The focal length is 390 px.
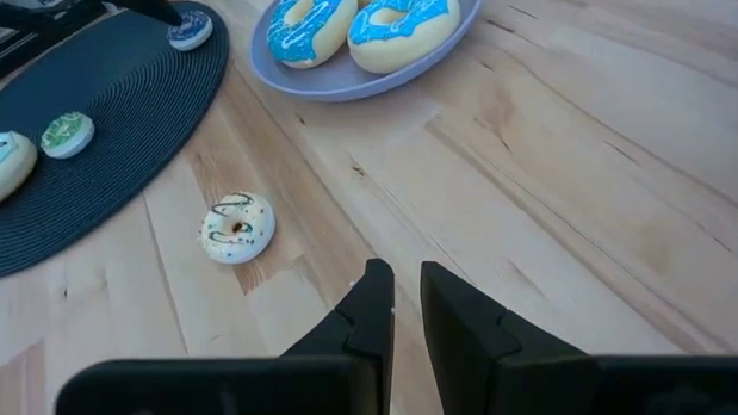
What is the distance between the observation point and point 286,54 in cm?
30.5

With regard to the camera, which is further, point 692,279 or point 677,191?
point 677,191

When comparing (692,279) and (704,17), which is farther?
(704,17)

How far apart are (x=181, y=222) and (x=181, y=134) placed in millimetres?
93

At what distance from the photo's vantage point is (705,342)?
0.153 meters

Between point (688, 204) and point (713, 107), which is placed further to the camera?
point (713, 107)

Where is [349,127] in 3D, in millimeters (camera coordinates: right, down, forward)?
(-14, -58, 278)

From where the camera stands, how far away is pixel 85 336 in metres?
0.248

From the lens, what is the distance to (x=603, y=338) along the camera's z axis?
164 mm

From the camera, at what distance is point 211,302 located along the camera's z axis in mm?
234

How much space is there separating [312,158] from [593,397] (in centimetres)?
25.0

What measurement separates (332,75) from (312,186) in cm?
10.2

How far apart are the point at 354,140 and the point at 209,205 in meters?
0.115

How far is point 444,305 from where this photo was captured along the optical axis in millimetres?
80

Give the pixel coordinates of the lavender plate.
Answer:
[345, 81]

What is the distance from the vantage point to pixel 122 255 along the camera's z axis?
279 mm

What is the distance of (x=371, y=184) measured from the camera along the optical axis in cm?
24.5

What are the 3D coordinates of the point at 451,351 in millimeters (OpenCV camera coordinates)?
(17, 29, 78)
